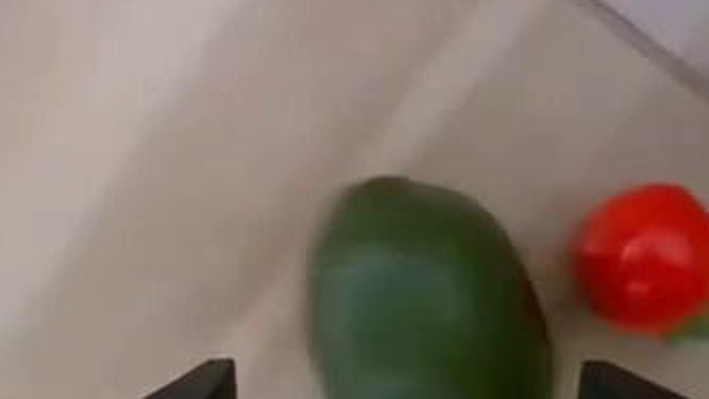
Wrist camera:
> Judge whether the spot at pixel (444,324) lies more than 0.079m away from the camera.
Yes
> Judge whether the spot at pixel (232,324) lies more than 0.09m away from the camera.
Yes
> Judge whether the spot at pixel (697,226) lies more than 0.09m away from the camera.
Yes
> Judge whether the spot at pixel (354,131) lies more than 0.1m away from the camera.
Yes
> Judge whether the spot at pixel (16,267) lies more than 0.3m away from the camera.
No
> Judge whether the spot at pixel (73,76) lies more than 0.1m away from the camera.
Yes
